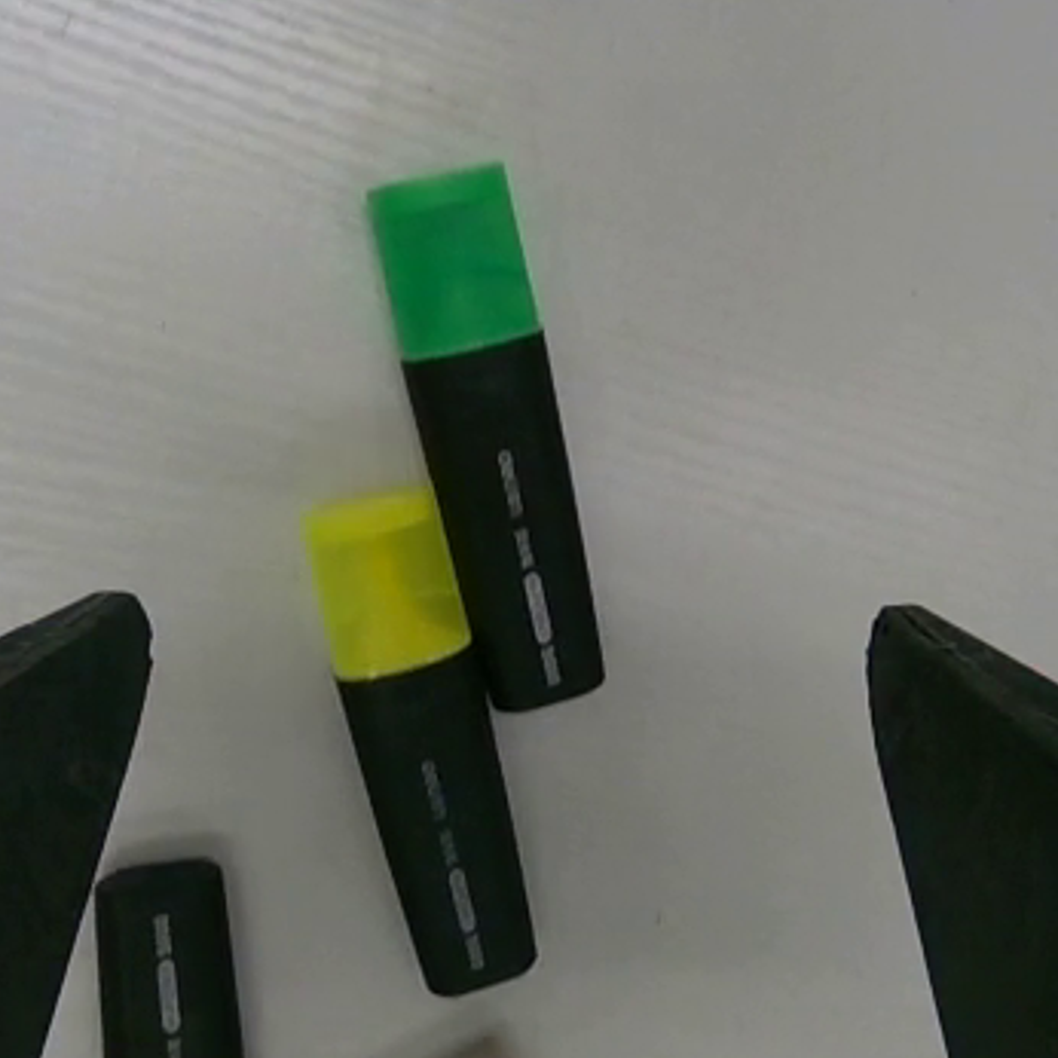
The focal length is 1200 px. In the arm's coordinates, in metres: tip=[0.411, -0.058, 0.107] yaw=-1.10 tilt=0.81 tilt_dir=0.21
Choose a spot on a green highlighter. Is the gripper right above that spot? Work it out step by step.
Green highlighter: pixel (444, 230)
Spot straight below the gripper: (408, 533)
Offset right in the image ≈ 0.007 m
Offset up in the image ≈ 0.055 m
Image right, in the arm's axes = (cos(yaw), sin(yaw)) = (cos(-1.10), sin(-1.10)) = (0.454, -0.891)
Image up, in the arm's axes = (-sin(yaw), cos(yaw)) = (0.891, 0.454)
Move = offset right × image right + offset up × image up = 0.007 × (0.454, -0.891) + 0.055 × (0.891, 0.454) = (0.052, 0.019) m
Goal = tip + move = (0.411, -0.058) + (0.052, 0.019) = (0.463, -0.039) m
Distance to move = √(0.052² + 0.019²) = 0.055 m
Lined up (within 0.02 m)? 0.055 ≥ 0.02, so no
